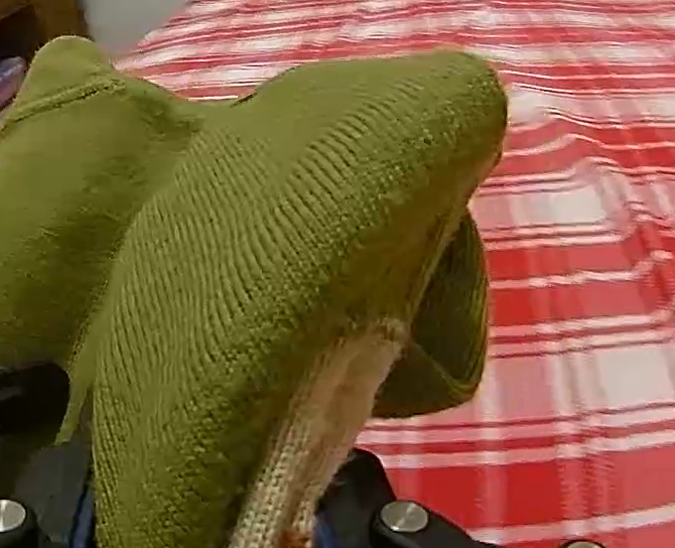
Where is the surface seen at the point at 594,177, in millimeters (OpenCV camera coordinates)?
(192, -65, 425)

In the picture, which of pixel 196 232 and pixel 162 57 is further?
pixel 162 57

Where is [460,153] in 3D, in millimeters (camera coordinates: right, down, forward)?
(17, -16, 83)

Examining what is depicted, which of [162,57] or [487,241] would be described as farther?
[162,57]

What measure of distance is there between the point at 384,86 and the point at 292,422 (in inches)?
1.89

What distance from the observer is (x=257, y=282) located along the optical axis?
0.077m

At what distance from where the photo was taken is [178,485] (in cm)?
7.3

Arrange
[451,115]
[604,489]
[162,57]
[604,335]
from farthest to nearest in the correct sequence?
[162,57]
[604,335]
[604,489]
[451,115]

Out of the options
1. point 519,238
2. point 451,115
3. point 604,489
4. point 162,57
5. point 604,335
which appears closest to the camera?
point 451,115

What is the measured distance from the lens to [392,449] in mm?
265

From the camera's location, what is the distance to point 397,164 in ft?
0.258

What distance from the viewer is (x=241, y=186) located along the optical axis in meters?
0.090

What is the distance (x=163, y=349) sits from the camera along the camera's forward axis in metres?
0.084

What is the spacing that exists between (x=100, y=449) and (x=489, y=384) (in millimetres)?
233

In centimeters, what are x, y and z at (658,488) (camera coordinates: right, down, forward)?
(14.1, 9.0, 22.8)

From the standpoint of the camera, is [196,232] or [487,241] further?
[487,241]

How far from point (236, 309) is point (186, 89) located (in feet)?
2.144

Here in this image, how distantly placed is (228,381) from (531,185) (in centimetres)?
39.2

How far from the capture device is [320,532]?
3.17 inches

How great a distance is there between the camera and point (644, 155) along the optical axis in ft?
1.476

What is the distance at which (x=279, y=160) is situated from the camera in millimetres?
88

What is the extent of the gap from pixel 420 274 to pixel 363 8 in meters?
0.911

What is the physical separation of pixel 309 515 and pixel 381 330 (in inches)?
1.05
